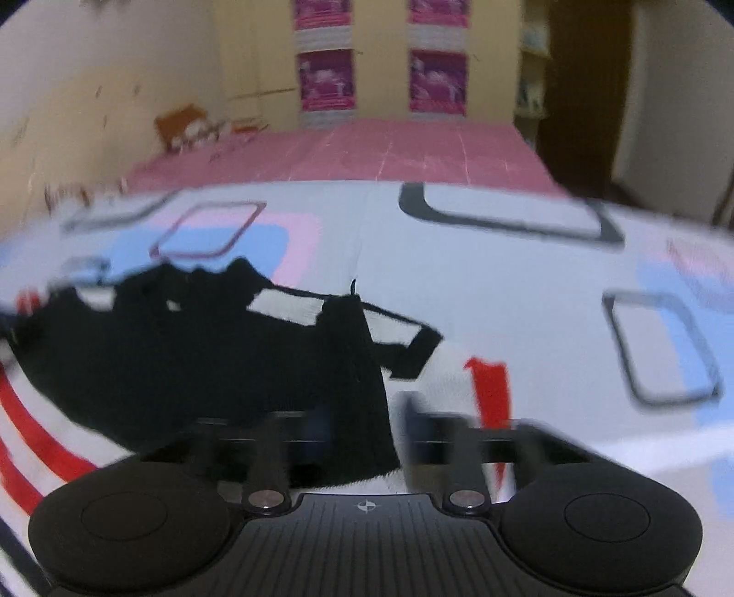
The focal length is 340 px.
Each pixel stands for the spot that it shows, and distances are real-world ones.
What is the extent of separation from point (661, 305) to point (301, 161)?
4.062 ft

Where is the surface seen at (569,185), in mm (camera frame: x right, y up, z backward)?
(1653, 1084, -2301)

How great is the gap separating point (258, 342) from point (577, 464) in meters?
0.190

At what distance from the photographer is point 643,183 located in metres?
2.025

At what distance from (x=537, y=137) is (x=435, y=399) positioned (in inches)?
117.32

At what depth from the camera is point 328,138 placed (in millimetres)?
1390

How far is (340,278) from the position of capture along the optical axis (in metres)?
0.261

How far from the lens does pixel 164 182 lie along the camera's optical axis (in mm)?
1231

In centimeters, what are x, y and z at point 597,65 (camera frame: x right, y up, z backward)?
(186.9, 205.7, -173.0)

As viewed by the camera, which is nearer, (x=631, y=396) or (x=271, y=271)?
(x=631, y=396)

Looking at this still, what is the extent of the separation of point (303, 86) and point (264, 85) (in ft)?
0.981

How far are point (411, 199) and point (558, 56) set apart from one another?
2.797m

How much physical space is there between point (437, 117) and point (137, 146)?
186.9 cm

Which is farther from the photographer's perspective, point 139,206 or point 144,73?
point 144,73

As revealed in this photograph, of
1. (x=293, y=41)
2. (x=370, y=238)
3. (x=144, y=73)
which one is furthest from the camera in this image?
(x=293, y=41)

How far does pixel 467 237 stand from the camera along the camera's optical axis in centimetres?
29.9

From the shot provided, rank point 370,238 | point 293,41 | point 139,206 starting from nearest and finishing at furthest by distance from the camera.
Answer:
1. point 370,238
2. point 139,206
3. point 293,41

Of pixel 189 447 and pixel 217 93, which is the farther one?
pixel 217 93

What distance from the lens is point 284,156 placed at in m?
1.357

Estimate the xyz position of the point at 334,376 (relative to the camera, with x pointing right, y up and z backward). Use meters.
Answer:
(-0.018, -0.031, -0.179)

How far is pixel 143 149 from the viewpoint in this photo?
1.329 metres

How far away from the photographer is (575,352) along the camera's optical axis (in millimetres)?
199

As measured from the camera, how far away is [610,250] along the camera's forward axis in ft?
0.932
